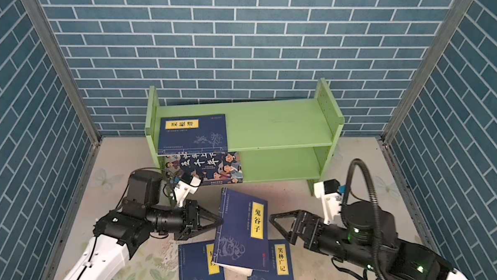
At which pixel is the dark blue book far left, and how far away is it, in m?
(186, 251), 0.928 m
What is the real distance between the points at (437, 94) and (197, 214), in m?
0.874
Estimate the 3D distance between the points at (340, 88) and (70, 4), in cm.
91.1
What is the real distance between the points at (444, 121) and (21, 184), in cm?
125.9
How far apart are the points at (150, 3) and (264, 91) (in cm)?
47.6
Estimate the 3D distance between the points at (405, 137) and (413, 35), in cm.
38.5
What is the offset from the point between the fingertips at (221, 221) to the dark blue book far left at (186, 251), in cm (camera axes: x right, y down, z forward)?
-11.1, 12.9, 21.1
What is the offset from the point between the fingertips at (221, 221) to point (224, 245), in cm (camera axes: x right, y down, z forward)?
0.8, 5.0, -2.2
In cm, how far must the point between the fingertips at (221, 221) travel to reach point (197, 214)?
6.9
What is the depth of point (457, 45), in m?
0.905
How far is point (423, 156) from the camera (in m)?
1.061
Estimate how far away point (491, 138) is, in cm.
78.1
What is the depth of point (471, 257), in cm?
83.9
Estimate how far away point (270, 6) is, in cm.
89.0
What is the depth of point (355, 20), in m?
0.925
